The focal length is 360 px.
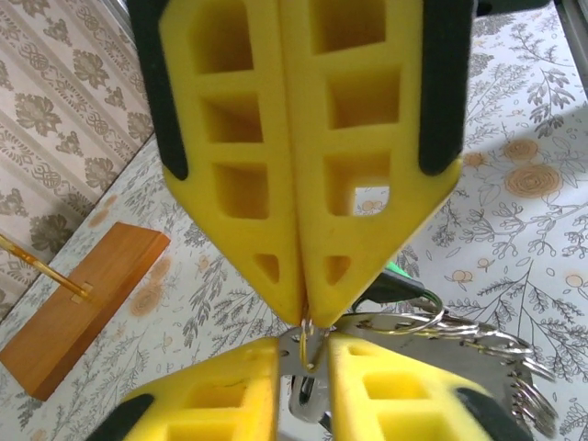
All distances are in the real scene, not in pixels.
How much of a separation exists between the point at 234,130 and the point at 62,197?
660mm

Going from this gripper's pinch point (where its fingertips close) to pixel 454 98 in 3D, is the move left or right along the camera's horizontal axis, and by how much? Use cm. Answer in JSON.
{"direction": "right", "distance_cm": 2.0}

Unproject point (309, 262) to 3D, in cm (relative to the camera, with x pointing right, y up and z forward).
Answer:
(0.2, -0.8, 6.6)

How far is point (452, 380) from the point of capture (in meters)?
0.066

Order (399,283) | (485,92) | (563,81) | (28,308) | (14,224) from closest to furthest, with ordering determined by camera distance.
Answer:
(399,283) < (563,81) < (485,92) < (28,308) < (14,224)

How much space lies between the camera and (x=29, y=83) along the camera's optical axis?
0.572m

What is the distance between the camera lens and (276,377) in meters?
0.078

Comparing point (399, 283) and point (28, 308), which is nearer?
point (399, 283)

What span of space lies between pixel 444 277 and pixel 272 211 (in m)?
0.241

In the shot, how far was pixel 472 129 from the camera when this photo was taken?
363mm

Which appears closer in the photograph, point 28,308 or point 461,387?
point 461,387

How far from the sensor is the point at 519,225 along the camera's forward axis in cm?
27.2

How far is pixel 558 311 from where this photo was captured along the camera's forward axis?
0.224 metres

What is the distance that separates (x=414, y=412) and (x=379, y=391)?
0.051 feet

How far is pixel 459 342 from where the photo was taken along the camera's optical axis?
4.47 inches

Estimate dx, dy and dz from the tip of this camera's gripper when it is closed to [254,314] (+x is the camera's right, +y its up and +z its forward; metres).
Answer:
(-0.041, -0.051, 0.231)

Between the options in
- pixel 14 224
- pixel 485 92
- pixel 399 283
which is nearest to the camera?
pixel 399 283

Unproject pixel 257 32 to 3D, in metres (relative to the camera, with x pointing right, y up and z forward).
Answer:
(-0.006, 0.029, 0.054)

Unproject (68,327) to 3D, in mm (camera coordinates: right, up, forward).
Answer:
(-258, -120, 400)

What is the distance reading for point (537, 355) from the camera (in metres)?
0.213

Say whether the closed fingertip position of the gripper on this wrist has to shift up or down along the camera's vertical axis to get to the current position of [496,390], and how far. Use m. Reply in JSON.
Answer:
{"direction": "down", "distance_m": 0.022}

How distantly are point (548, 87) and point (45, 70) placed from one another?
28.54 inches

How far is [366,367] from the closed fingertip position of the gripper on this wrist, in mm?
26

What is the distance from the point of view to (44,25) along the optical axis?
0.598 m

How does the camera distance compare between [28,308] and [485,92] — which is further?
[28,308]

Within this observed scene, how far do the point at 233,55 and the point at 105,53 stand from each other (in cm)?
77.8

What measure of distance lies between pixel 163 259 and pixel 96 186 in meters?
0.318
